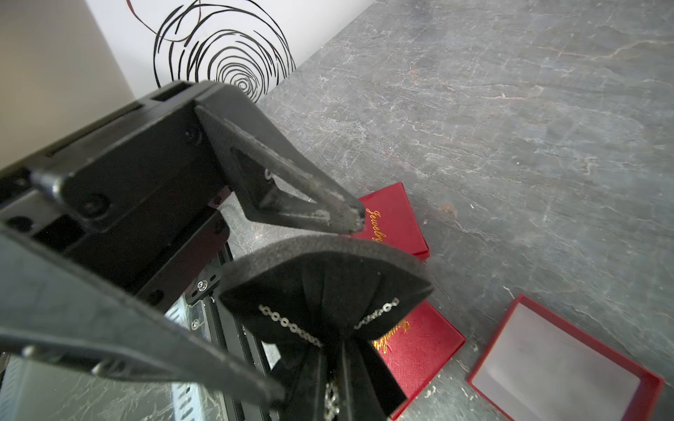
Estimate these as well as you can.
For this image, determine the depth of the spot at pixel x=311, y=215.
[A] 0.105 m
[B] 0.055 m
[A] 0.105 m

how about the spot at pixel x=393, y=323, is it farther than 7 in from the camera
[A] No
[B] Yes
[A] No

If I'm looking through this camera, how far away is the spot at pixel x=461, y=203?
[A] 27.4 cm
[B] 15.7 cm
[A] 27.4 cm

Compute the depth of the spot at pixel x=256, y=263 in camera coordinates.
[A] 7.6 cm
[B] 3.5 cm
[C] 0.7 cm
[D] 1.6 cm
[A] 7.6 cm

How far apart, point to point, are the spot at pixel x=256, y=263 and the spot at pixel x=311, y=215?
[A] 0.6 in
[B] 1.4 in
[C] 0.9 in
[B] 1.4 in

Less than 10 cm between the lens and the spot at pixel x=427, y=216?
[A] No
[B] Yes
[A] No

